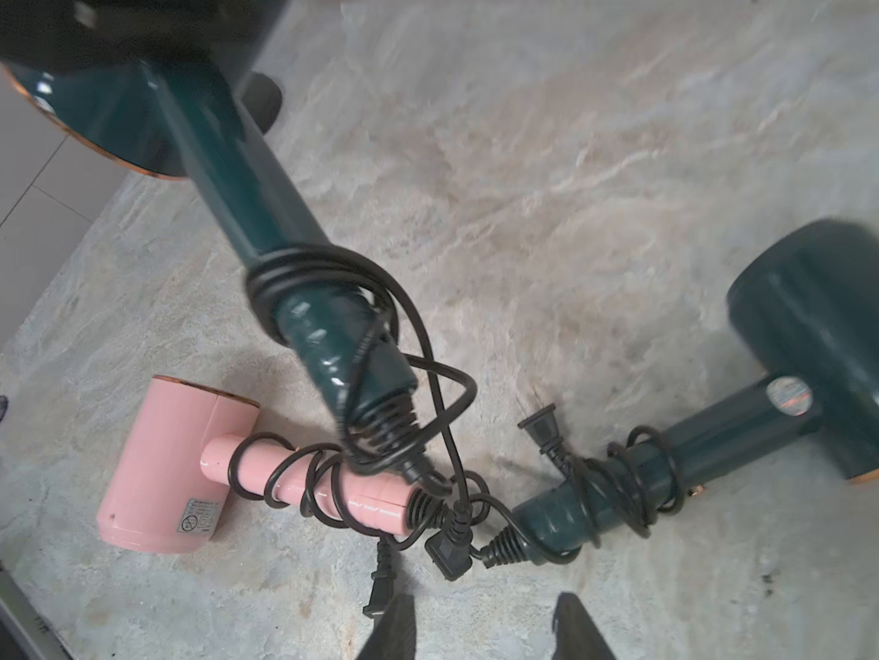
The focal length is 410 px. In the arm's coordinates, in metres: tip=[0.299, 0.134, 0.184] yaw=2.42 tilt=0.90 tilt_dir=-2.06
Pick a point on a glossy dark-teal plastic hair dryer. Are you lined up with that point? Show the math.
Glossy dark-teal plastic hair dryer: at (246, 202)
Going straight down, the gripper lands at: (564, 586)
Offset right in the image ≈ -0.086 m
Offset up in the image ≈ 0.122 m
Image right, in the arm's axes = (cos(yaw), sin(yaw)) = (cos(2.42), sin(2.42)) = (-0.751, 0.661)
Image up, in the arm's axes = (-sin(yaw), cos(yaw)) = (-0.661, -0.751)
Move = offset right × image right + offset up × image up = -0.086 × (-0.751, 0.661) + 0.122 × (-0.661, -0.751) = (-0.016, -0.148) m
Target = tip + move = (0.299, 0.134) + (-0.016, -0.148) = (0.283, -0.014) m
Distance to move = √((-0.016)² + (-0.148)²) = 0.149 m
Lined up (within 0.02 m)? 0.149 ≥ 0.02, so no
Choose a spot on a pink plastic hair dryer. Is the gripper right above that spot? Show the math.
Pink plastic hair dryer: at (165, 460)
Going straight down, the gripper lands at: (564, 586)
Offset right in the image ≈ -0.262 m
Offset up in the image ≈ 0.071 m
Image right, in the arm's axes = (cos(yaw), sin(yaw)) = (cos(2.42), sin(2.42)) = (-0.751, 0.661)
Image up, in the arm's axes = (-sin(yaw), cos(yaw)) = (-0.661, -0.751)
Move = offset right × image right + offset up × image up = -0.262 × (-0.751, 0.661) + 0.071 × (-0.661, -0.751) = (0.150, -0.227) m
Target = tip + move = (0.299, 0.134) + (0.150, -0.227) = (0.449, -0.093) m
Distance to move = √(0.150² + (-0.227)²) = 0.272 m
Lined up (within 0.02 m)? 0.272 ≥ 0.02, so no
